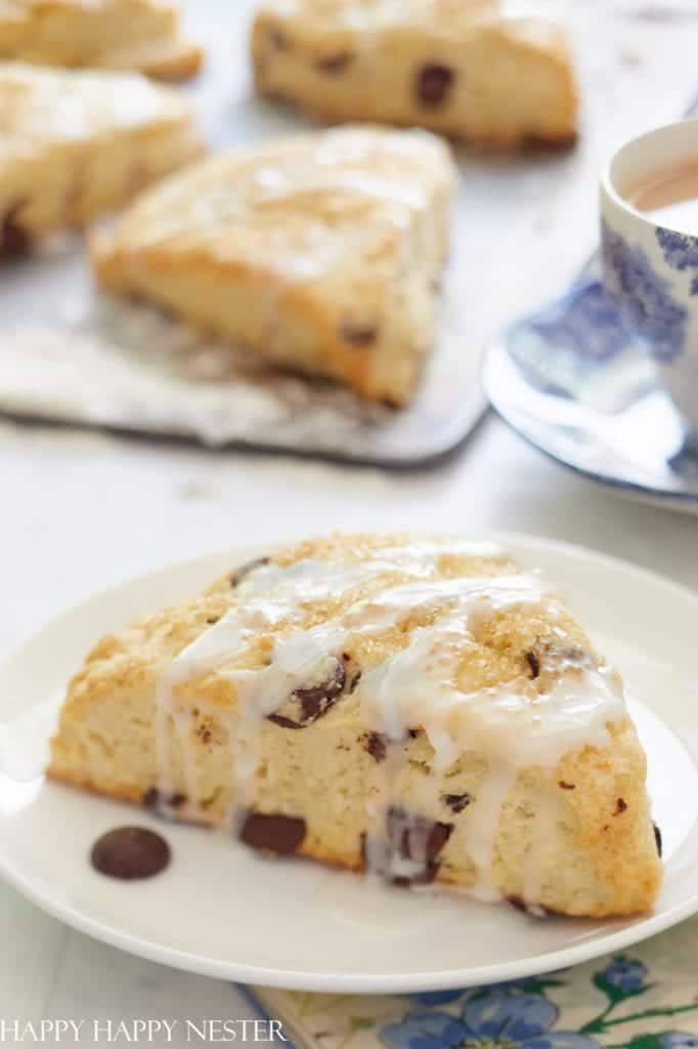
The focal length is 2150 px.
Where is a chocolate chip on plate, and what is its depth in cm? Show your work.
Pixel: (130, 853)
Edge pixels: (90, 855), (170, 852)
Apparent size = √((170 - 90)² + (855 - 852)²) = 80 px
Actual size ≈ 1.5 cm
Distance from the camera = focal length · actual size / apparent size = 2150 · 1.5 / 80 = 40.3 cm
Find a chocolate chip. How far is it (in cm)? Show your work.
Pixel: (310, 701)
Edge pixels: (274, 724), (346, 674)
Apparent size = √((346 - 274)² + (724 - 674)²) = 88 px
Actual size ≈ 1.6 cm
Distance from the camera = focal length · actual size / apparent size = 2150 · 1.6 / 88 = 39.1 cm
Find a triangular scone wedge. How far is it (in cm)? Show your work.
Pixel: (381, 724)
Edge pixels: (87, 661), (645, 779)
Apparent size = √((645 - 87)² + (779 - 661)²) = 570 px
Actual size ≈ 10.6 cm
Distance from the camera = focal length · actual size / apparent size = 2150 · 10.6 / 570 = 40.0 cm
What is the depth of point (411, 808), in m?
0.396
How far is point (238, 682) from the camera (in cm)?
39.8
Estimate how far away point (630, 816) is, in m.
0.379
